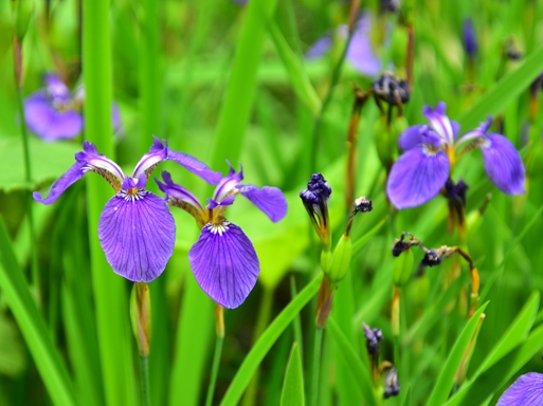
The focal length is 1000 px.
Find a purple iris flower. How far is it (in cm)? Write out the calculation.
Position in the image: (132, 208)
Endpoints: (90, 143), (158, 274)
Apparent size = sqrt((158 - 90)^2 + (274 - 143)^2) = 148 px
Physical size: about 7.6 cm
Depth = focal length * physical size / apparent size = 1000 * 7.6 / 148 = 51.4 cm
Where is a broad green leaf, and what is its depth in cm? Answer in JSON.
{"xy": [24, 320], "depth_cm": 60.5}
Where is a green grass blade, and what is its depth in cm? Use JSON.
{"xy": [452, 365], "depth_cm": 57.9}
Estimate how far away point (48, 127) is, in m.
0.817
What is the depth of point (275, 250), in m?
0.779
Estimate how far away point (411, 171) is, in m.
0.612
